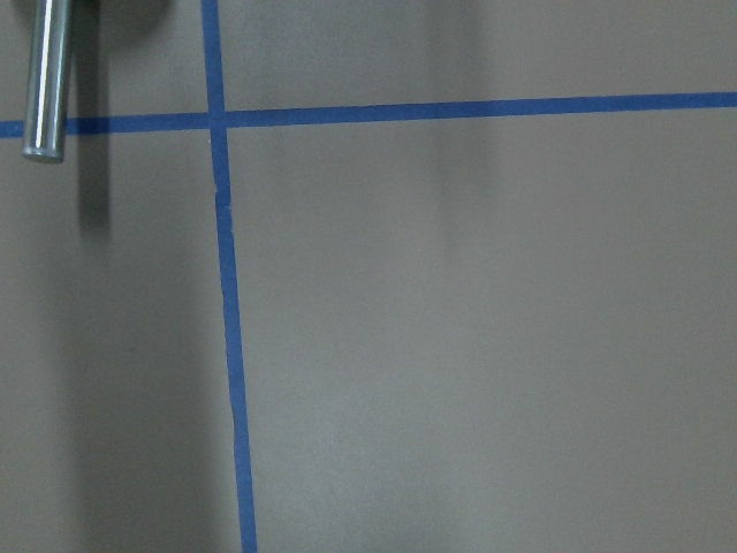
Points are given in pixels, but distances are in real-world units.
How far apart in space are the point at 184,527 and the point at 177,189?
0.702 feet

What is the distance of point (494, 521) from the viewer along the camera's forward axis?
358mm

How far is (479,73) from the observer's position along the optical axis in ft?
1.107

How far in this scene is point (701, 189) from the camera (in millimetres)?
356

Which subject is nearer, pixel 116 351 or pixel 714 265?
pixel 116 351

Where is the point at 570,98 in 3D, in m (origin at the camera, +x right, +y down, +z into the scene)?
(0.130, -0.114, 0.344)

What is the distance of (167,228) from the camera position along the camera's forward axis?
0.327 meters

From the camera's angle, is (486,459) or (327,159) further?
(486,459)

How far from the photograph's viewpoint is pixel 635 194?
0.352 metres

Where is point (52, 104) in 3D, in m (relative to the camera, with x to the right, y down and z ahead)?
(-0.159, -0.085, 0.266)

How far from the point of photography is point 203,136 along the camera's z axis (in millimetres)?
326

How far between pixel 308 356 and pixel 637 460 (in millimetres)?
236

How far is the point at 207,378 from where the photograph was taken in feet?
1.100

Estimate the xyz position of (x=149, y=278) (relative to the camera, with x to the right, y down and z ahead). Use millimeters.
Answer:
(-136, 2, 328)

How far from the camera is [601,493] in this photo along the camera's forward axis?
0.363 m

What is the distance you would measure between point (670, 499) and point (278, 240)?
32.2 centimetres

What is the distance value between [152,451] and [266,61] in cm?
25.3

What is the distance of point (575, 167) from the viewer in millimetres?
347

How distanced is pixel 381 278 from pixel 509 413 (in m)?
0.124

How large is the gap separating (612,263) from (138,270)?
0.304 meters
